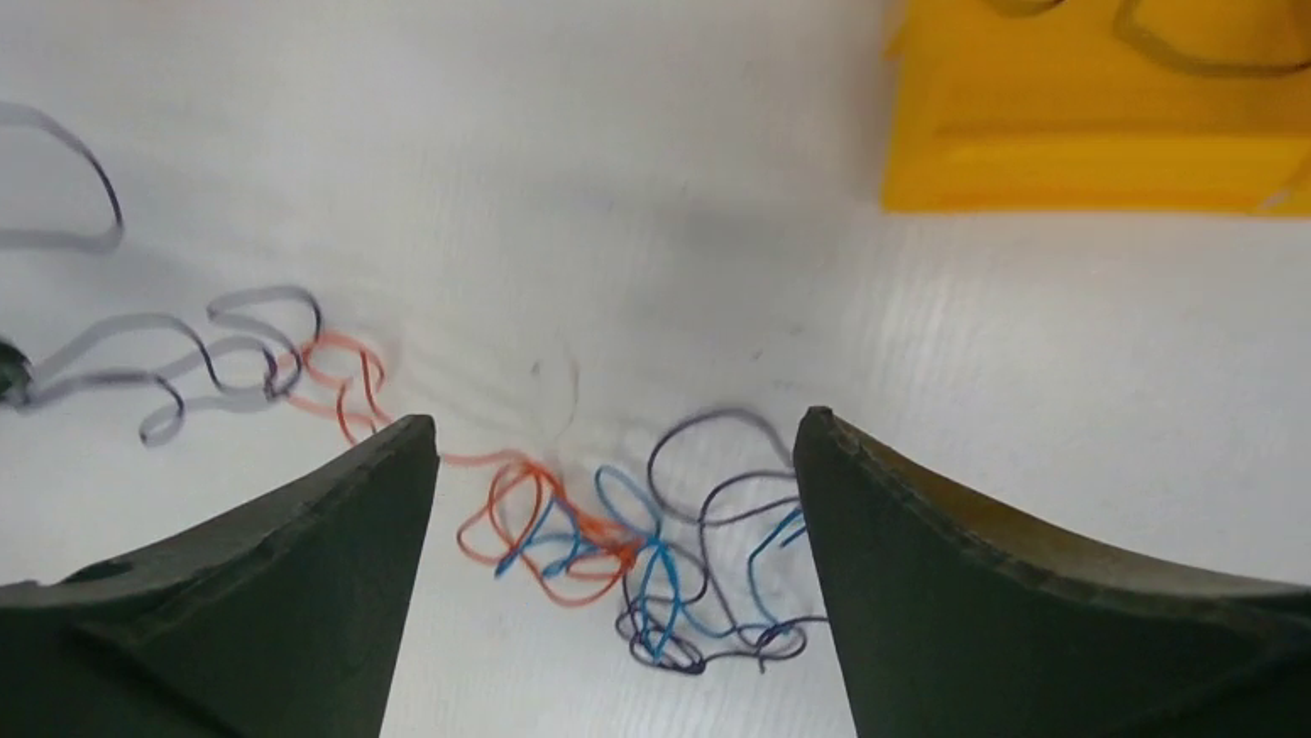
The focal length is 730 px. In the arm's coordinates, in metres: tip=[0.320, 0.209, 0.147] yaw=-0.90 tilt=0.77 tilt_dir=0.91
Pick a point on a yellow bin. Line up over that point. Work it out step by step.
Yellow bin: pixel (1112, 48)
Spot straight below the gripper: (697, 339)
Error right in the image ≈ 0.130 m
Error up in the image ≈ 0.096 m
Image right, in the arm's axes = (cos(yaw), sin(yaw)) = (cos(-0.90), sin(-0.90)) = (0.622, -0.783)
Image up, in the arm's axes = (-sin(yaw), cos(yaw)) = (0.783, 0.622)
Move = error right × image right + error up × image up = 0.130 × (0.622, -0.783) + 0.096 × (0.783, 0.622) = (0.156, -0.042) m
New position = tip + move = (0.320, 0.209) + (0.156, -0.042) = (0.476, 0.167) m
Length of the move = √(0.156² + (-0.042)²) = 0.162 m
Lined up to begin with (within 0.02 m)? 0.162 ≥ 0.02, so no
